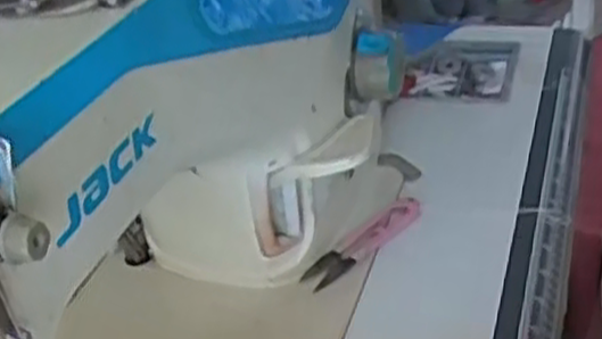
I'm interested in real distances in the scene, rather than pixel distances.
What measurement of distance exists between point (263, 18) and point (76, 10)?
10.0 centimetres

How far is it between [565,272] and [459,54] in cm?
28.1

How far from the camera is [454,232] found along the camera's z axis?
590 mm

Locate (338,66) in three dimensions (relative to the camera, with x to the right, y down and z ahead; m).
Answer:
(0.022, -0.060, 0.532)

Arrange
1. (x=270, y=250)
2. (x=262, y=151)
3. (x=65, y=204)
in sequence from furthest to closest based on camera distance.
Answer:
1. (x=270, y=250)
2. (x=262, y=151)
3. (x=65, y=204)

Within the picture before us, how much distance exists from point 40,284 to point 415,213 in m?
0.32

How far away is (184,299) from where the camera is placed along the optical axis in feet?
1.80

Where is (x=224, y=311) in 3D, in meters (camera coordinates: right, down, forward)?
(-0.046, 0.085, 0.539)

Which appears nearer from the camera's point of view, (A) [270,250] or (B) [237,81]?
(B) [237,81]

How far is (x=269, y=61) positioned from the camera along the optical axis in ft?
1.46

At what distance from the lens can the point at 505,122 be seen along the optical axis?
2.262ft

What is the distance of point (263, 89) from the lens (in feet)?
1.49

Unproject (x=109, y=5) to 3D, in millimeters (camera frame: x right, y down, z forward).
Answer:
(-77, -66, 371)

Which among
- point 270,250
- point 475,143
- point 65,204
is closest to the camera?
point 65,204

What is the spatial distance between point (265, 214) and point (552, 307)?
0.17 m

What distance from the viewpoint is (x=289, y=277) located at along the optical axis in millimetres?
553

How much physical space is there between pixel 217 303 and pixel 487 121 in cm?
27.6

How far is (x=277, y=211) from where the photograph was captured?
523 millimetres

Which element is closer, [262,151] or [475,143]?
[262,151]

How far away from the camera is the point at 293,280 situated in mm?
555

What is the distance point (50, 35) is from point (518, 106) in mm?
442

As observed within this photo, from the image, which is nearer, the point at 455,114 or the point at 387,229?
the point at 387,229

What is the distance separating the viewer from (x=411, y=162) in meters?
0.66
